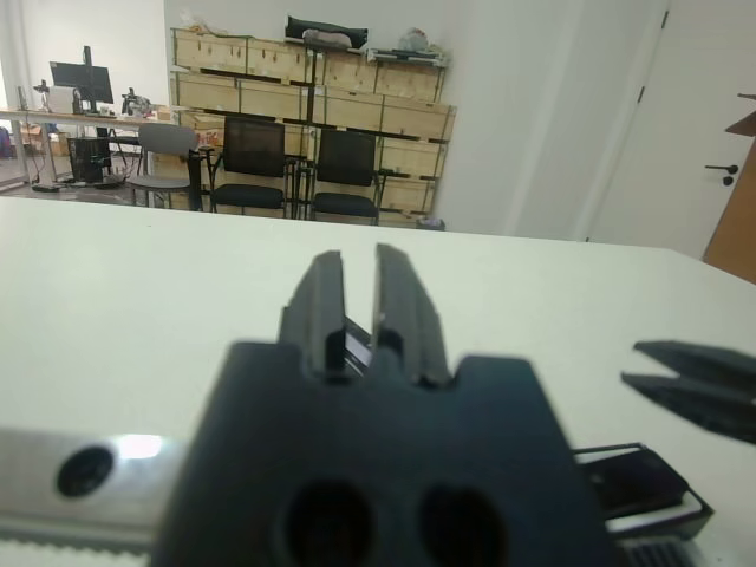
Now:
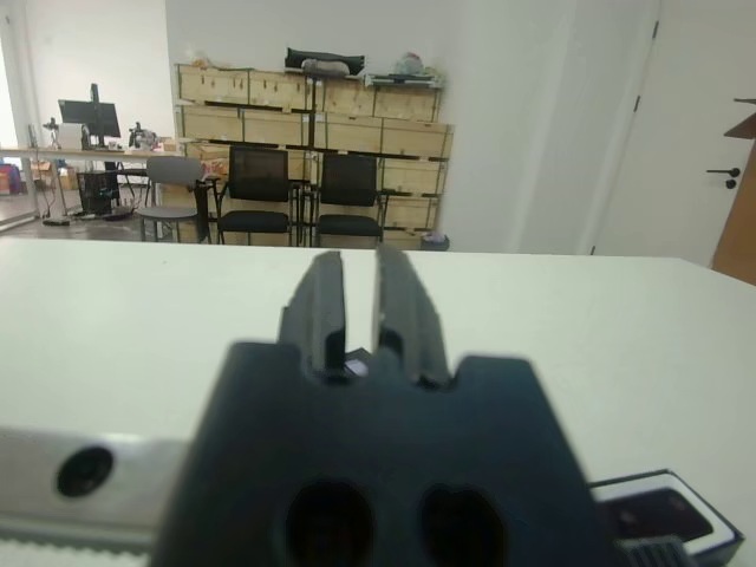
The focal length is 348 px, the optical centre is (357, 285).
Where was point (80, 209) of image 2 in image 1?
[71, 176]
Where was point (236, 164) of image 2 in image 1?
[232, 136]
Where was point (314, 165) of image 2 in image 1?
[312, 141]
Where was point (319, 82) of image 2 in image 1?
[320, 54]
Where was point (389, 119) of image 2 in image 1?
[390, 97]
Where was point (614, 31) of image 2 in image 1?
[624, 18]
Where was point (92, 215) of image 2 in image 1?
[83, 183]
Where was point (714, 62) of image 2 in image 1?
[720, 56]
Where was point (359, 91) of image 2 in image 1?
[361, 66]
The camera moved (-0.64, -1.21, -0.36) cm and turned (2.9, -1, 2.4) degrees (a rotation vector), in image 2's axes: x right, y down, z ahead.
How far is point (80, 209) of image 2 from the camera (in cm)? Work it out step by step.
In image 1: (71, 176)
Lens distortion: small
With the camera's turn undone = (71, 176) rotated by (-2.9, 1, -2.4) degrees = (81, 208)
Disparity in x = 81 - 80 = 1 px, too small to triangulate
Depth ≈ 338.9 cm
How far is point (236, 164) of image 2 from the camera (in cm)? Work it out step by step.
In image 1: (232, 136)
Lens distortion: small
With the camera's turn undone = (232, 136) rotated by (-2.9, 1, -2.4) degrees = (236, 162)
Disparity in y = 162 - 164 = -2 px, too small to triangulate
Depth ≈ 229.0 cm
